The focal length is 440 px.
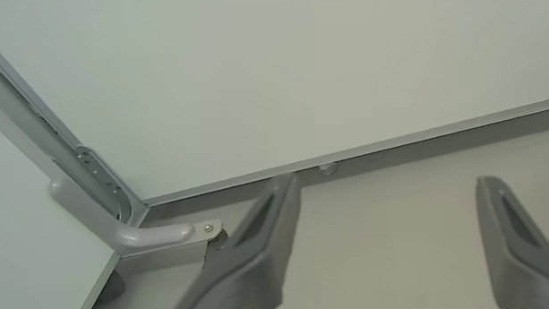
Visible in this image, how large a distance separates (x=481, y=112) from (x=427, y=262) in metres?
0.252

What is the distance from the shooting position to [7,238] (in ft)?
2.181

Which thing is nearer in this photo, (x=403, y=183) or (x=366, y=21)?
(x=366, y=21)

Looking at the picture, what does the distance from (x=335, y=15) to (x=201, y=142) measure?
329 mm

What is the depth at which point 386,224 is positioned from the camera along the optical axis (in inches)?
26.19

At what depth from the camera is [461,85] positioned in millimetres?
614

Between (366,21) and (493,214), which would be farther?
(366,21)

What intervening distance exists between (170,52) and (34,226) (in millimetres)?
314

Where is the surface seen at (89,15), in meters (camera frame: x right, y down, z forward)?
(-0.253, -0.194, 0.672)

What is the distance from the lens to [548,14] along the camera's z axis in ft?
1.707

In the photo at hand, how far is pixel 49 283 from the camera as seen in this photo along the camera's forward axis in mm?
700

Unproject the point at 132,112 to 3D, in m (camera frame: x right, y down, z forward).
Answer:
(-0.222, -0.068, 0.772)

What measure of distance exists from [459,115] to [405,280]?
0.891ft

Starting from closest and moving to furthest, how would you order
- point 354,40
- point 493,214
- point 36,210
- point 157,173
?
point 493,214, point 354,40, point 36,210, point 157,173

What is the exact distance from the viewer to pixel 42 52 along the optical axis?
72.9 cm

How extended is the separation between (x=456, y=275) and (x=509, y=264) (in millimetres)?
520

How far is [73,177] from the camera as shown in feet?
2.647

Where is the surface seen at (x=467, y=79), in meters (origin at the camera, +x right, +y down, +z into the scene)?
(0.286, -0.112, 0.607)

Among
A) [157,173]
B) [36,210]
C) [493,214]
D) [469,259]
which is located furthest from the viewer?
[157,173]

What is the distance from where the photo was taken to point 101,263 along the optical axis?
2.554ft

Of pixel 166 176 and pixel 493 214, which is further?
pixel 166 176

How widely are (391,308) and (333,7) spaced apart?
0.410 m

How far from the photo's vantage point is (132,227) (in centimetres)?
80.3
